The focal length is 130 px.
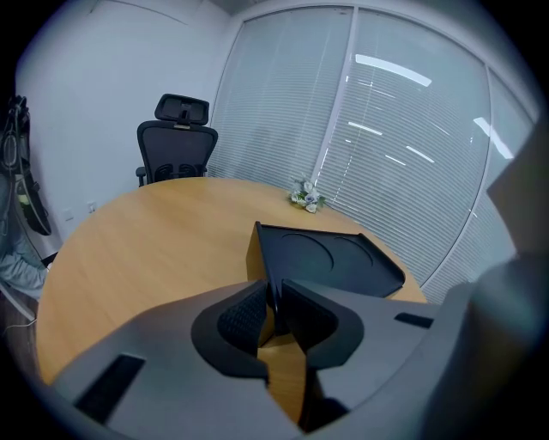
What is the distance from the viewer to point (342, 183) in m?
0.691

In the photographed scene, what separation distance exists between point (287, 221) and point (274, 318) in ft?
1.011

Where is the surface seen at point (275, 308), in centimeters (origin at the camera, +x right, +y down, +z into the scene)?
(0.2, 7.6, 9.7)

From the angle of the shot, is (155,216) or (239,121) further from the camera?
(239,121)

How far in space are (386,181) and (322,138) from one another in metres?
0.443

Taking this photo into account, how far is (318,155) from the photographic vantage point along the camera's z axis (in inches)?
27.55

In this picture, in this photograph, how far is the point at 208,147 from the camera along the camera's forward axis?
2.572 feet

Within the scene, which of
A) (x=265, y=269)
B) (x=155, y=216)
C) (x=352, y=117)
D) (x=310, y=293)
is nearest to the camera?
(x=310, y=293)

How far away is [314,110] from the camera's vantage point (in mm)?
634

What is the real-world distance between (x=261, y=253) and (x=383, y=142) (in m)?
0.847

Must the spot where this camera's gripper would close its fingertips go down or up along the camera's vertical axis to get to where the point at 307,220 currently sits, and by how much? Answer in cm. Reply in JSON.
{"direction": "up", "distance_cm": 4.5}

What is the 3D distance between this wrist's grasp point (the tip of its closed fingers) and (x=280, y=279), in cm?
1.6

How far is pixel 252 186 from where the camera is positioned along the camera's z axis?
0.647m

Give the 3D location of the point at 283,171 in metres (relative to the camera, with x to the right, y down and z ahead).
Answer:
(0.066, -0.318, 0.852)

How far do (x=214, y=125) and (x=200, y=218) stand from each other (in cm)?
120.1

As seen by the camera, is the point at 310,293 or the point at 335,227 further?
the point at 335,227

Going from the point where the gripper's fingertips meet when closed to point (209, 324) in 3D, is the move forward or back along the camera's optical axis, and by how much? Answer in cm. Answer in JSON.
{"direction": "back", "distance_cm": 6.2}

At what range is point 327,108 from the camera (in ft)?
1.955

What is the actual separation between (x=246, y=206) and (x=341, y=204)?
1.947 ft

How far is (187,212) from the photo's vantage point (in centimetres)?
28.7

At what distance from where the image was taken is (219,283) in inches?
6.43

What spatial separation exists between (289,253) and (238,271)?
94 millimetres

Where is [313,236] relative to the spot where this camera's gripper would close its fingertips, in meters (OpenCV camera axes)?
(0.052, -0.025, 0.080)

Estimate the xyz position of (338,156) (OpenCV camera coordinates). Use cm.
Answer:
(37.2, -35.2, 65.9)

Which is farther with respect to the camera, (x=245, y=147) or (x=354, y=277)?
(x=245, y=147)

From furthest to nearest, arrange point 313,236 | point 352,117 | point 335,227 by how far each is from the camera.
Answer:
point 352,117 > point 335,227 > point 313,236

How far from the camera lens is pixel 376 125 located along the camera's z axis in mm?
504
